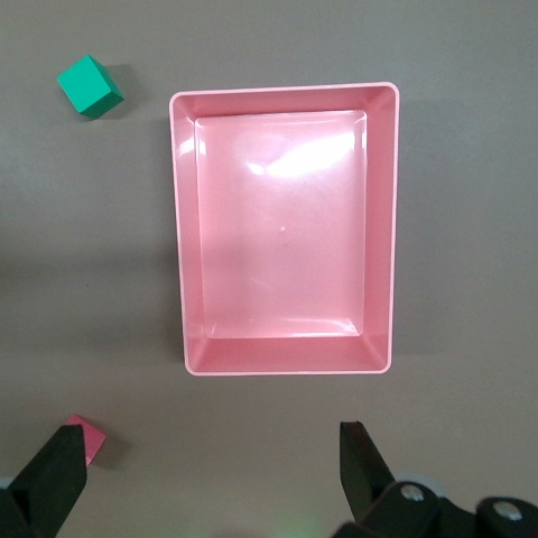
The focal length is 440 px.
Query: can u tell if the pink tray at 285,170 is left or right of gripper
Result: right
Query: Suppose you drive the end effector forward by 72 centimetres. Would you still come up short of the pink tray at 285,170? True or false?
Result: False.
